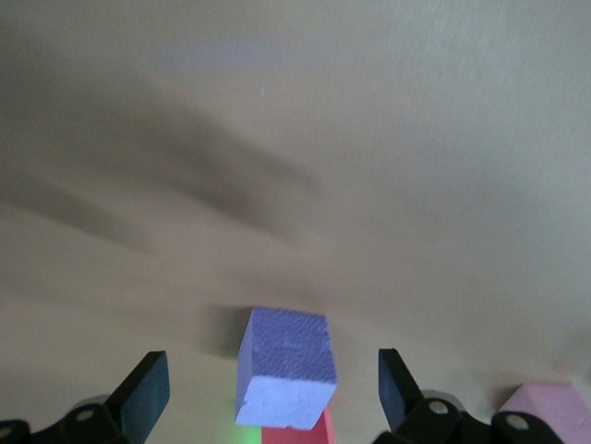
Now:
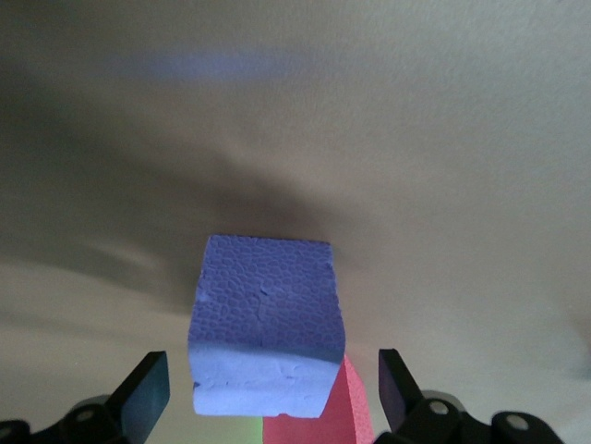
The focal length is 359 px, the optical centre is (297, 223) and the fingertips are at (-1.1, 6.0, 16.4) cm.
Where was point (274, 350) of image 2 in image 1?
[297, 383]
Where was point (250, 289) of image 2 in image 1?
[281, 344]
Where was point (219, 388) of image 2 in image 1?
[257, 405]
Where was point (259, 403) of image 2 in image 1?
[277, 417]
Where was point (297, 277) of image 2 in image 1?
[309, 338]
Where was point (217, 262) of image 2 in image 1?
[260, 326]
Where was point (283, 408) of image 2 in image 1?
[291, 421]
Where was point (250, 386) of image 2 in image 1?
[276, 405]
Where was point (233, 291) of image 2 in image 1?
[271, 345]
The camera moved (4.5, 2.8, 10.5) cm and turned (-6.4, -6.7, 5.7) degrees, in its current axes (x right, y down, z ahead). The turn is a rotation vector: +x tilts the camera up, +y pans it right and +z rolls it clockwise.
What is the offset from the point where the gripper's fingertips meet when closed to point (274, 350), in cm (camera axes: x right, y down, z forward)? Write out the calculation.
Match in image 1: (297, 383)
Lens distortion: small
With the camera's turn undone = (297, 383) rotated by (6.4, 6.7, -5.7) degrees = (352, 335)
Disparity in x = 352 − 274 = 78 px
Pixels from centre = 352 − 297 = 55 px
Depth = (focal length × move right − pixels from centre × move ahead) / disparity = (359 × 4.5 − 55 × 10.5) / 78 = (1615.5 − 577.5) / 78 = 1038 / 78 = 13.3 cm
Right of the camera = (x − centre x) × depth / focal length = (274 − 297) × 13.3 / 359 = -0.9 cm
Down from the camera = (y − centre y) × depth / focal length = (350 − 223) × 13.3 / 359 = 4.7 cm
From the fingertips = (right, down, depth) − fingertips = (-0.9, 4.7, 13.3) − (-1.1, 6.0, 16.4) = (0.2, -1.3, -3.1) cm
Between the fingers? maybe
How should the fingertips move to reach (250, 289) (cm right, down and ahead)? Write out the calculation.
Match in image 1: (281, 344)
Lens distortion: small
With the camera's turn undone = (281, 344) rotated by (6.4, 6.7, -5.7) degrees = (333, 300)
Disparity in x = 333 − 250 = 83 px
Pixels from centre = 333 − 297 = 36 px
Depth = (focal length × move right − pixels from centre × move ahead) / disparity = (359 × 4.5 − 36 × 10.5) / 83 = (1615.5 − 378) / 83 = 1237.5 / 83 = 14.9 cm
Right of the camera = (x − centre x) × depth / focal length = (250 − 297) × 14.9 / 359 = -2.0 cm
Down from the camera = (y − centre y) × depth / focal length = (289 − 223) × 14.9 / 359 = 2.7 cm
From the fingertips = (right, down, depth) − fingertips = (-2.0, 2.7, 14.9) − (-1.1, 6.0, 16.4) = (-0.9, -3.3, -1.5) cm
Between the fingers? no
